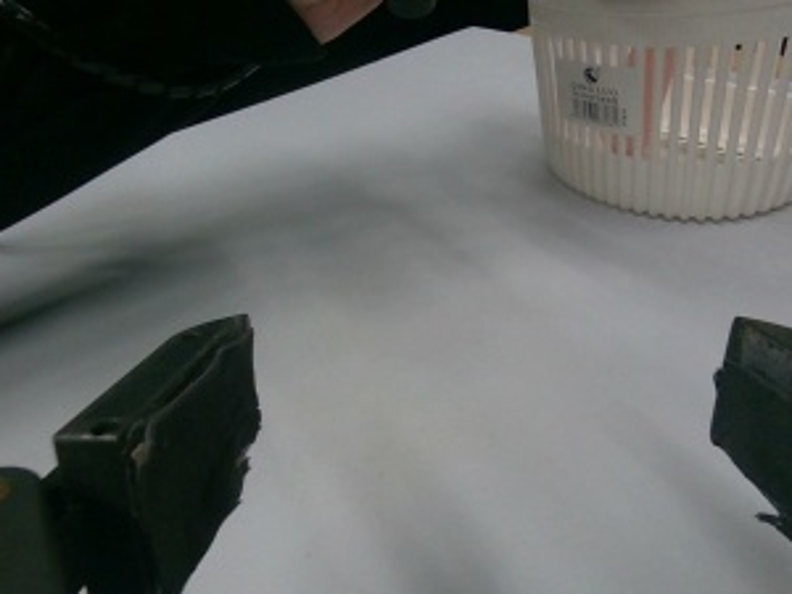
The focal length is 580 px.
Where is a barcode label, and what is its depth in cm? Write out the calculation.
Position in the image: (600, 88)
Edges: (595, 125), (601, 67)
Apparent size = √((601 − 595)² + (125 − 67)²) = 58 px
Actual size ≈ 2.6 cm
Depth = focal length × actual size / apparent size = 580 × 2.6 / 58 = 26.0 cm
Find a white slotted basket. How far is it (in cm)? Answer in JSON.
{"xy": [700, 88], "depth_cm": 23.2}
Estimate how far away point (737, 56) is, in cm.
22.1
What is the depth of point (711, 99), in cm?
23.6
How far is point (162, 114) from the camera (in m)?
0.278
